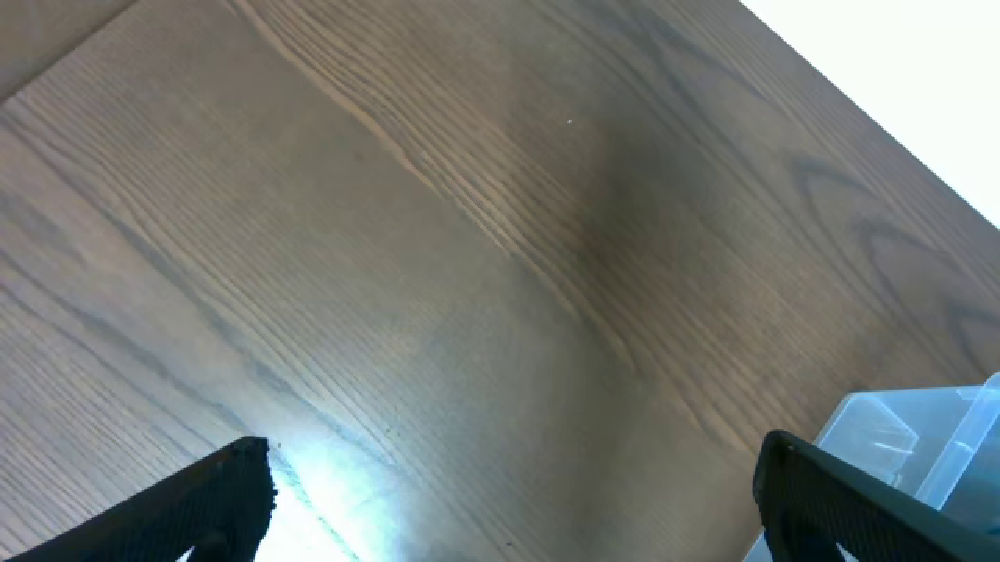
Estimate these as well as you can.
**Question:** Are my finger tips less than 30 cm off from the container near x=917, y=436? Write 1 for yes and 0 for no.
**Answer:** 0

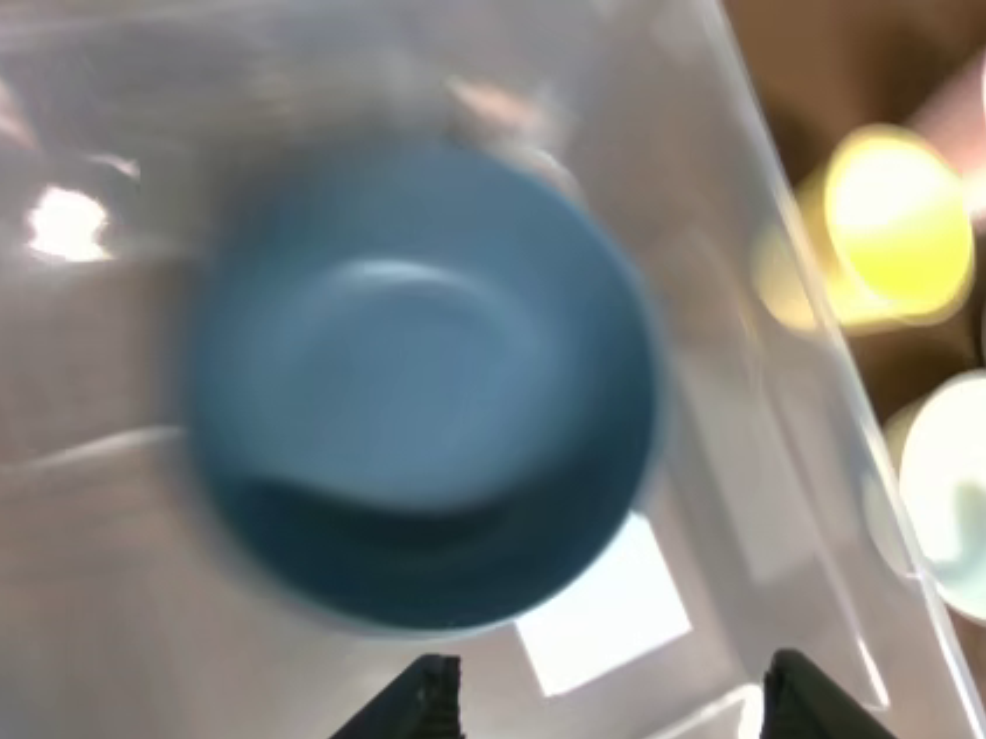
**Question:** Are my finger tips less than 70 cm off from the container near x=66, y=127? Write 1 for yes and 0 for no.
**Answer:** 1

